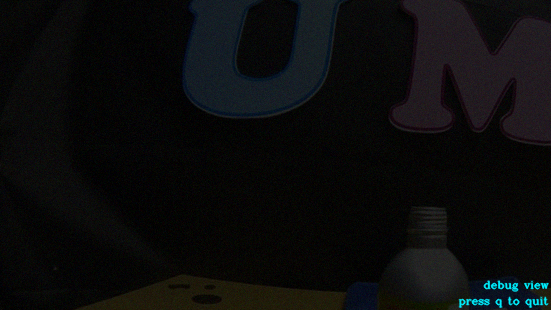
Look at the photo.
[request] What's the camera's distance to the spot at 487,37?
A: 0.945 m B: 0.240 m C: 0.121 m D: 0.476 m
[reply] D
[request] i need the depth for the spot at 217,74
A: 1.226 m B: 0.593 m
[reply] B
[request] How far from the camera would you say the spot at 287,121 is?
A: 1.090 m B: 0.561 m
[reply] B
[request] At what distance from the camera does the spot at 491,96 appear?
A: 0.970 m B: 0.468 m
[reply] B
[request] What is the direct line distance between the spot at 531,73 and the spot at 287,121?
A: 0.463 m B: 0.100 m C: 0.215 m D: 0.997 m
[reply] A
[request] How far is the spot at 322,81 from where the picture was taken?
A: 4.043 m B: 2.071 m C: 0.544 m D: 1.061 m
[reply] C
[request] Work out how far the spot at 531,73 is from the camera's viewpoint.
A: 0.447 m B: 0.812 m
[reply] A
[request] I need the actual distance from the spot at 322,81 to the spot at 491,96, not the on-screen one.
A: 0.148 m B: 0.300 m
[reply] B
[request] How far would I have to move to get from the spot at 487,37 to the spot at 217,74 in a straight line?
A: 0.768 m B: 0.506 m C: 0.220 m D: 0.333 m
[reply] B
